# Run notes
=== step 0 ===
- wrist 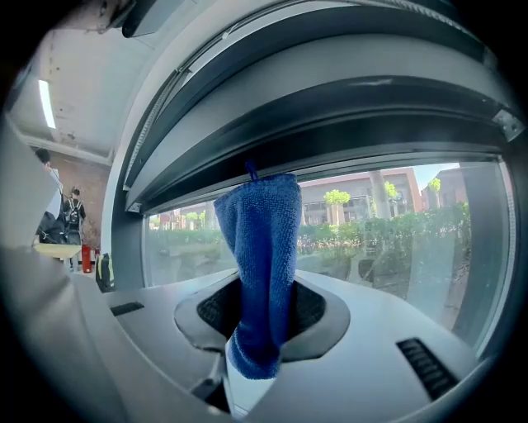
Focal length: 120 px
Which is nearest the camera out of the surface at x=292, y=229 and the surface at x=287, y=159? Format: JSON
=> {"answer": "surface at x=292, y=229"}
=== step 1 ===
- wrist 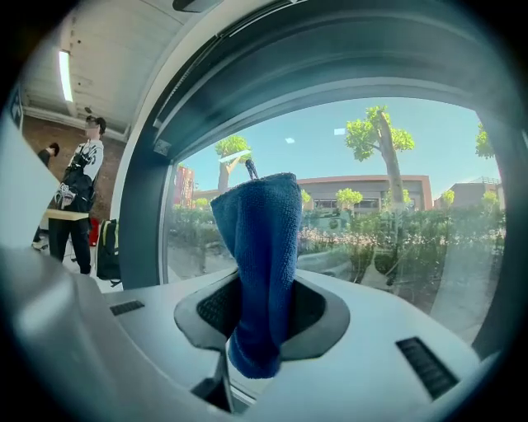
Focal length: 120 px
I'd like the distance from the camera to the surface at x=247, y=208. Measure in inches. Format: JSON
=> {"answer_in": 3.1}
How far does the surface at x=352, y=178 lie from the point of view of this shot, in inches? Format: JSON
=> {"answer_in": 5.4}
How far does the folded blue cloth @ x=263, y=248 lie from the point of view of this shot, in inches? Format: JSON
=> {"answer_in": 2.9}
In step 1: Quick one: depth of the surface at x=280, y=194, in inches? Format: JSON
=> {"answer_in": 3.0}
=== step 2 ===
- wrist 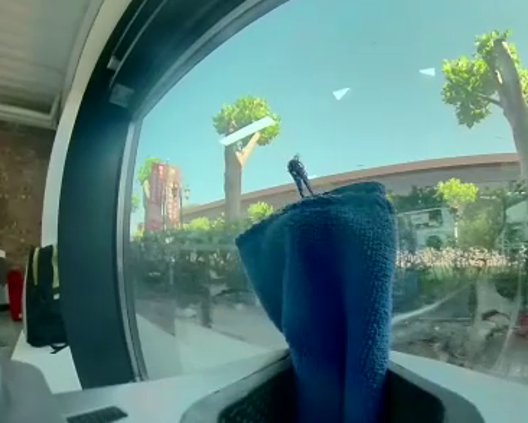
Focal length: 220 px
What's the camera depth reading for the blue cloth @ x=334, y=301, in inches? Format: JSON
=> {"answer_in": 2.7}
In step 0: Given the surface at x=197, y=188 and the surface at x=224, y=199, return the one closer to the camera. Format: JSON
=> {"answer": "surface at x=224, y=199"}
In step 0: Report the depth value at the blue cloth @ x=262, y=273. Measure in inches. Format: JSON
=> {"answer_in": 2.9}
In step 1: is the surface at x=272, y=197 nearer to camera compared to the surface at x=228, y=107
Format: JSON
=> {"answer": true}
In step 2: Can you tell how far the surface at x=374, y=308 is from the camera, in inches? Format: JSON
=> {"answer_in": 2.4}
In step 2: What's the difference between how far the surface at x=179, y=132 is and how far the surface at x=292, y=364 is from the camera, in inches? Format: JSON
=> {"answer_in": 12.1}
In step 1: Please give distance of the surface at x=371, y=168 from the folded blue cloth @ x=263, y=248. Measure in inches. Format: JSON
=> {"answer_in": 6.4}
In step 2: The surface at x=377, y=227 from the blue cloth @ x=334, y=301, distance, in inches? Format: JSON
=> {"answer_in": 1.2}
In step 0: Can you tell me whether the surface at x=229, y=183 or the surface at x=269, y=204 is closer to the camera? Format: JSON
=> {"answer": "surface at x=269, y=204"}
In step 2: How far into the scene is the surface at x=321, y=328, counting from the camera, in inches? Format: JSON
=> {"answer_in": 2.7}
